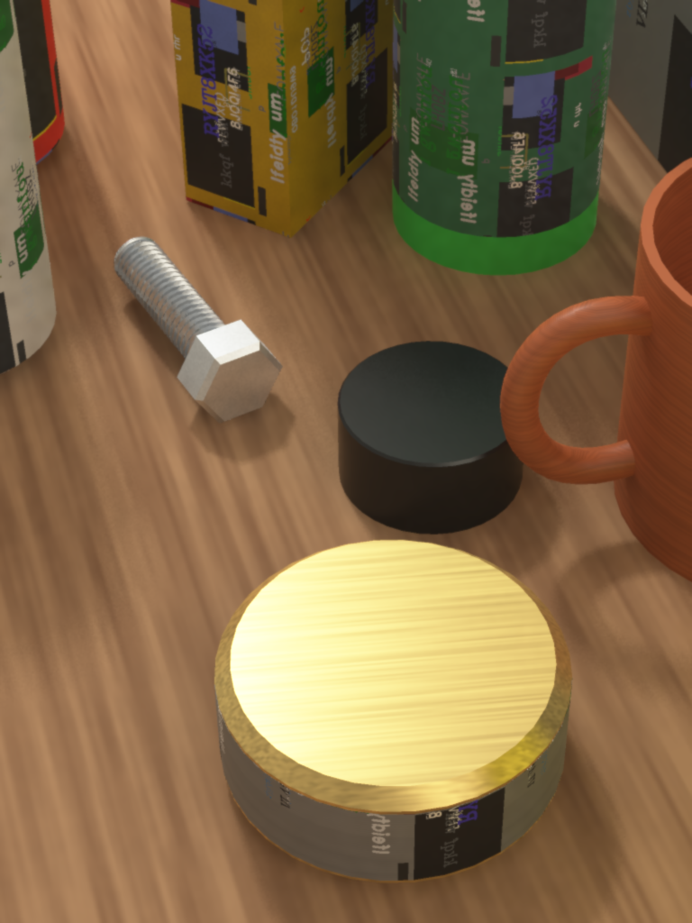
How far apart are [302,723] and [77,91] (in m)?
0.331

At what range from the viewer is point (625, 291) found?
635 millimetres

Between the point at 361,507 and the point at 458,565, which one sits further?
the point at 361,507

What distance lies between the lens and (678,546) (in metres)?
0.540

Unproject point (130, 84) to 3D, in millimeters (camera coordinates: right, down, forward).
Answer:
(-77, -135, 725)

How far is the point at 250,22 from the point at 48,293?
0.333ft

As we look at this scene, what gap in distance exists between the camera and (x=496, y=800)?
46.0 cm

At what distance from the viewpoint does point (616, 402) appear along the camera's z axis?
0.597 meters

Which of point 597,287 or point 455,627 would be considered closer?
point 455,627

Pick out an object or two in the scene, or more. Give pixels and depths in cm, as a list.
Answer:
- mug (649,387): 52.2 cm
- can (393,709): 46.8 cm

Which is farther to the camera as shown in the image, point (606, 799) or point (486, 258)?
point (486, 258)

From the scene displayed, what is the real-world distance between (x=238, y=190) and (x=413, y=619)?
216mm

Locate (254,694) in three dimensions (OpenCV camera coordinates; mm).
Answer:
(-21, 54, 471)

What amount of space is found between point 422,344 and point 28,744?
160 mm

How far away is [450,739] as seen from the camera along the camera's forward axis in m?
0.461

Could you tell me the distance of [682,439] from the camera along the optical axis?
51.7 centimetres

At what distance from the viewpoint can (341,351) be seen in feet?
2.020

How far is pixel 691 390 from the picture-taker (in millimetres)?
505
